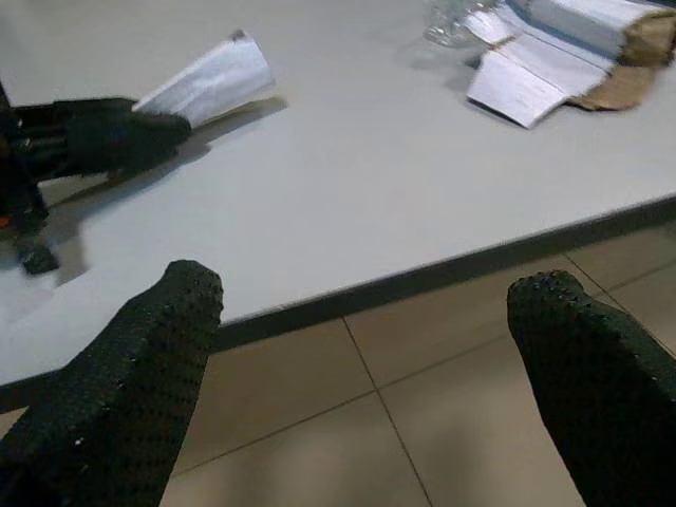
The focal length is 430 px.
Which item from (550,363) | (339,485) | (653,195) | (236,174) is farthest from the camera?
(339,485)

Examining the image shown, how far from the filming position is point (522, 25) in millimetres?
241

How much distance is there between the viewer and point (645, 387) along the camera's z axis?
0.060 metres

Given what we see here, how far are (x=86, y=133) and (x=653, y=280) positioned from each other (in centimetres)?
109.5

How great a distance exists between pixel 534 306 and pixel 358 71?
0.750 feet

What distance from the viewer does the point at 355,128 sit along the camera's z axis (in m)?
0.231

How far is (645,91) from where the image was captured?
207mm

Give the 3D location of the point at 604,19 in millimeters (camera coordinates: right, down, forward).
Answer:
(129, -111, 206)

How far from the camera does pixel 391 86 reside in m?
0.257

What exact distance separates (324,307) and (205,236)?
6.7cm

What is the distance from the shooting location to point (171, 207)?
208mm

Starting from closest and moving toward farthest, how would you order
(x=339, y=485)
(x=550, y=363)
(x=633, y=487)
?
(x=633, y=487), (x=550, y=363), (x=339, y=485)

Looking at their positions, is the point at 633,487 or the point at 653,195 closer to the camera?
the point at 633,487

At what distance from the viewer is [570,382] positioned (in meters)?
0.077

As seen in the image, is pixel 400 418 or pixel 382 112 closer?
pixel 382 112

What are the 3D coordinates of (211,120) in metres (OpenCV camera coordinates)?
(-0.076, -0.077, 0.257)

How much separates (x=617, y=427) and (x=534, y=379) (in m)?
0.024

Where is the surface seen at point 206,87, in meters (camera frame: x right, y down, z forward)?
(-0.069, -0.086, 0.225)

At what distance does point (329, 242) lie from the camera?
17.8 cm

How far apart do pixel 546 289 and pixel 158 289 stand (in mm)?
75

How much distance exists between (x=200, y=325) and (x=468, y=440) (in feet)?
2.704

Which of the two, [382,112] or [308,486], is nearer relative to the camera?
[382,112]

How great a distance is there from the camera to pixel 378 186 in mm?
196
